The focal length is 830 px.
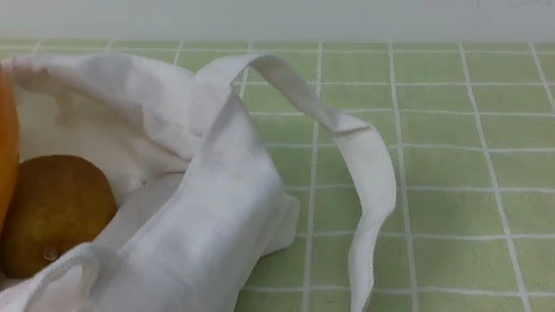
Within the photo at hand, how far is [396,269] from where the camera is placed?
0.381 m

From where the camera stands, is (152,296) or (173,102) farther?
(173,102)

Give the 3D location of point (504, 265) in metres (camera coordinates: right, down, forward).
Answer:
(0.106, 0.051, 0.379)

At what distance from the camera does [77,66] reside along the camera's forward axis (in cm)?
36.9

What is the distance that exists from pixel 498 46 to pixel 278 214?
29.3 cm

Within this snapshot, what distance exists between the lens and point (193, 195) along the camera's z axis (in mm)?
323

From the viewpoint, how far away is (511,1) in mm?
566

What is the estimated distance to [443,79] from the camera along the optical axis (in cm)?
54.2

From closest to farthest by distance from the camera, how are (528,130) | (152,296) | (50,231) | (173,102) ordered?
1. (152,296)
2. (50,231)
3. (173,102)
4. (528,130)

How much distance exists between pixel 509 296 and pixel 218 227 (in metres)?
0.140

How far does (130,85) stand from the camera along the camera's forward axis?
384mm

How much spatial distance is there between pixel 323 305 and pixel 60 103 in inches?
5.82

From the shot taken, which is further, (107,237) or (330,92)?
(330,92)

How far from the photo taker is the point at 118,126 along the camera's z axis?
0.384 metres

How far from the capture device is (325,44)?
1.953ft

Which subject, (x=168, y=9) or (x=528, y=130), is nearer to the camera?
(x=528, y=130)

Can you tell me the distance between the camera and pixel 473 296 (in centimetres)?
36.2

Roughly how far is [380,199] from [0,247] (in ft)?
0.527

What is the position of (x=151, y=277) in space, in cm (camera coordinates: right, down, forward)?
(-4.2, 4.1, 28.0)

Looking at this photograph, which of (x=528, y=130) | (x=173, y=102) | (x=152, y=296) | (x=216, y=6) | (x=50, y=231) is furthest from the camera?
(x=216, y=6)

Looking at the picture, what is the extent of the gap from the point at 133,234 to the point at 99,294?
0.196 ft

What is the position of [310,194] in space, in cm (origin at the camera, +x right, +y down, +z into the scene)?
(1.8, 2.1, 43.6)

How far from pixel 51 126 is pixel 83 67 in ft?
0.106
